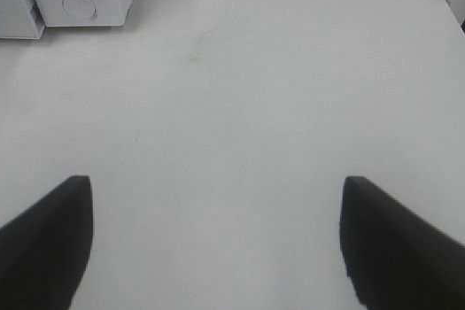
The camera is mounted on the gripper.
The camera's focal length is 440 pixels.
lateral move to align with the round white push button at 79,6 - 5.8 in left
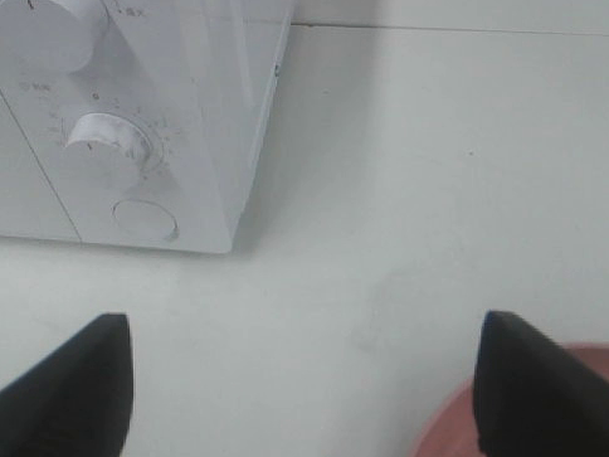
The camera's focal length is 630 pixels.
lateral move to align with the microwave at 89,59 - 3.1 in left
